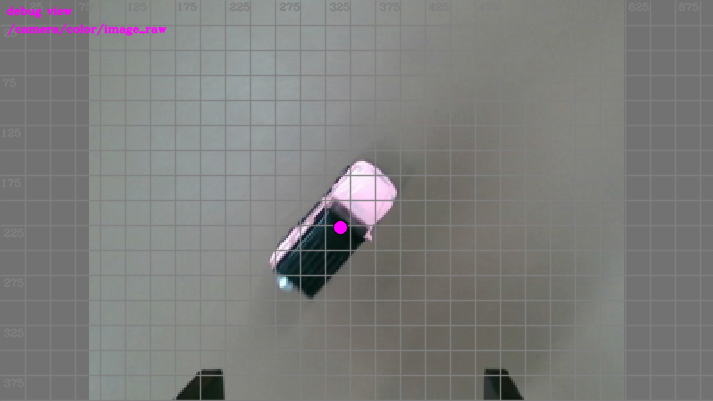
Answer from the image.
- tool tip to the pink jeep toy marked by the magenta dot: 22cm.
